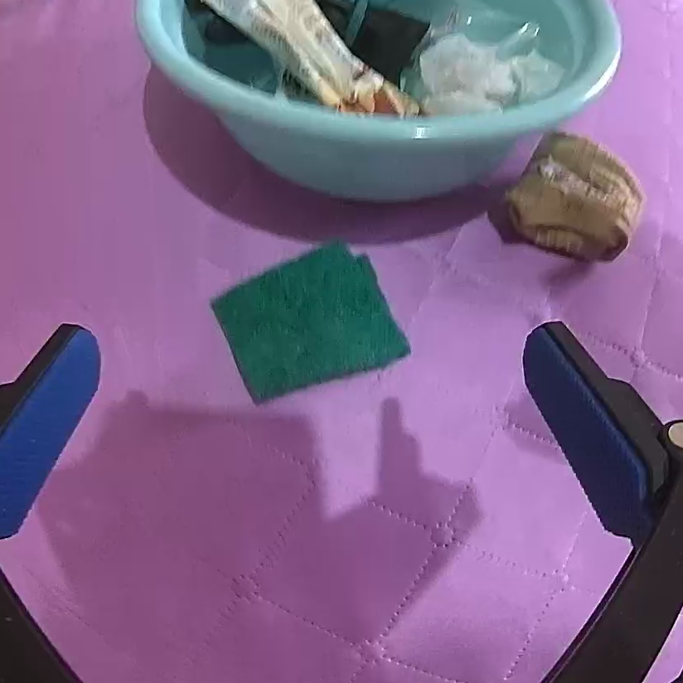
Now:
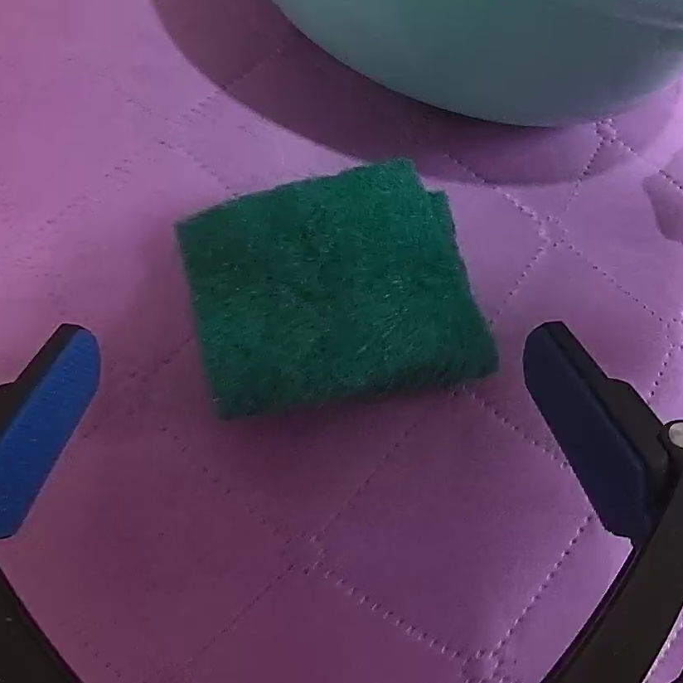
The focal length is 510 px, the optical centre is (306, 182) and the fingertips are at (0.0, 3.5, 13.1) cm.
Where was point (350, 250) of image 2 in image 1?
[313, 299]
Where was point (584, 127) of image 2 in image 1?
[464, 186]
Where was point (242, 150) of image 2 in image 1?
[239, 251]
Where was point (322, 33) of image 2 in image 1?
[273, 164]
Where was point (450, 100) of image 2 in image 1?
[362, 197]
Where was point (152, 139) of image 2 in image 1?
[179, 253]
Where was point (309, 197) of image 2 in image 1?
[285, 273]
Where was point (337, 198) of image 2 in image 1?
[301, 271]
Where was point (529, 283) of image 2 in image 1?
[429, 301]
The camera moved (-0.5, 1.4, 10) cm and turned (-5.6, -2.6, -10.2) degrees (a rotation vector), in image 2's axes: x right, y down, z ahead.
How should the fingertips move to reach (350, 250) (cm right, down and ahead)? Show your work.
In image 1: (313, 299)
Lens distortion: small
Without the rotation = (313, 299) rotated by (5.6, 2.6, 10.2) degrees = (320, 249)
Parallax in x = 320 - 350 = -30 px
Pixels from centre = 320 - 306 = 14 px
Depth = (focal length * move right - pixels from centre * move ahead) / parallax = (510 * (-0.5) - 14 * 10) / (-30) = (-255 - 140) / (-30) = -395 / (-30) = 13.2 cm
Right of the camera = (x - centre x) * depth / focal length = (350 - 306) * 13.2 / 510 = 1.1 cm
Down from the camera = (y - centre y) * depth / focal length = (250 - 182) * 13.2 / 510 = 1.8 cm
Offset = (right, down, depth) - fingertips = (1.1, 1.8, 13.2) - (0.0, 3.5, 13.1) = (1.1, -1.7, 0.1) cm
Between the fingers? maybe
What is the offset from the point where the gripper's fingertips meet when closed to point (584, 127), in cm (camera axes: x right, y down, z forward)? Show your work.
In image 1: (464, 186)
Lens distortion: too large to triangulate
Depth: about 17.7 cm
Right of the camera: about 10.8 cm
Down from the camera: about -2.1 cm
Offset = (right, down, depth) - fingertips = (10.8, -2.1, 17.7) - (0.0, 3.5, 13.1) = (10.8, -5.6, 4.6) cm
Between the fingers? no
